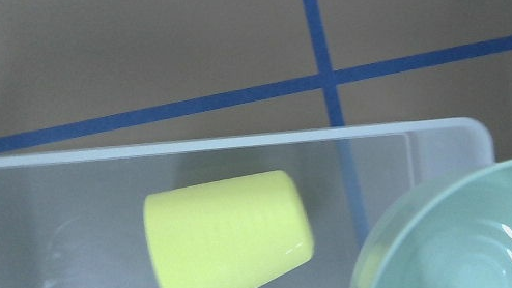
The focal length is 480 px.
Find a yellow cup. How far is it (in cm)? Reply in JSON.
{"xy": [226, 235], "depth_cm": 25.9}
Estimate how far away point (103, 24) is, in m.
0.322
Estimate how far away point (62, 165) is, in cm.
31.8
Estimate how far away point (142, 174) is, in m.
0.322
